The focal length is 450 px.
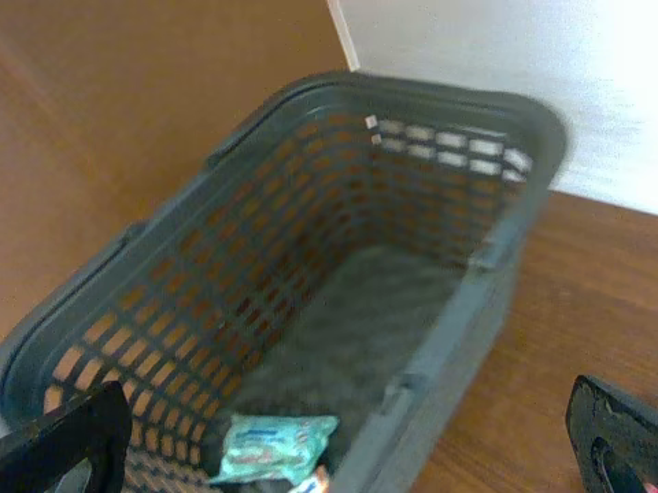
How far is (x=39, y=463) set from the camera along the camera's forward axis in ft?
0.23

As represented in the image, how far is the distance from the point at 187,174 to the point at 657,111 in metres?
0.56

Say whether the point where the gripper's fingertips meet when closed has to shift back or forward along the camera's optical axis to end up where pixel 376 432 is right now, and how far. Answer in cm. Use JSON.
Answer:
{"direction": "forward", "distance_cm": 12.9}

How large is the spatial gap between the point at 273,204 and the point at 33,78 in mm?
248

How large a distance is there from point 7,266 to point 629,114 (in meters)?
0.69

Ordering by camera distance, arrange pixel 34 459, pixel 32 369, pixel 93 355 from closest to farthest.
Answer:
pixel 34 459 < pixel 32 369 < pixel 93 355

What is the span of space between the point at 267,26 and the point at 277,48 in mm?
31

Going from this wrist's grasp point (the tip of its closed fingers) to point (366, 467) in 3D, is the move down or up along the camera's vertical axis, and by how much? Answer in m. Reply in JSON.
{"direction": "down", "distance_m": 0.074}

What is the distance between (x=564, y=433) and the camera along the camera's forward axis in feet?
1.44

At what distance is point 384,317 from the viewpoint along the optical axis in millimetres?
552

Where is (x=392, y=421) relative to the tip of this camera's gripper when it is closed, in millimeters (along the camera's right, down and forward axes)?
(29, 55, 130)

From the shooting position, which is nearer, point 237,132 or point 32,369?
point 32,369

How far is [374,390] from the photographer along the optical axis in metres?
0.49

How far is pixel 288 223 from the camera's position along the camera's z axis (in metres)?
0.53

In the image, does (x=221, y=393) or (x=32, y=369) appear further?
(x=221, y=393)

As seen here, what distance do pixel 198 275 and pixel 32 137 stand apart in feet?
0.65

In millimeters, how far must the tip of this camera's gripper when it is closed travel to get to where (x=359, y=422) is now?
414

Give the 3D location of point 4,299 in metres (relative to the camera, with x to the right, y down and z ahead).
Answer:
(-0.319, 0.052, 0.451)

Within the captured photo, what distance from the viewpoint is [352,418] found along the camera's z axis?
483 millimetres

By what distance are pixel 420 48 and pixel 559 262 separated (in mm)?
354

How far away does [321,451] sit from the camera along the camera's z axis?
0.45 metres

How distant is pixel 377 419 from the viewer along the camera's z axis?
0.23m

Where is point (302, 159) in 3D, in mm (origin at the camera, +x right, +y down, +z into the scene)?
(-30, -99, 511)

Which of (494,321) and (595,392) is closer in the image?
(595,392)

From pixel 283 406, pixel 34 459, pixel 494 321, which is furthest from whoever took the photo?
pixel 283 406

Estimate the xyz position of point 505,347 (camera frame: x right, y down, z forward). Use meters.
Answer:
(0.209, 0.119, 0.516)

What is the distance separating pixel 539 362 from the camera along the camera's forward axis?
1.615 feet
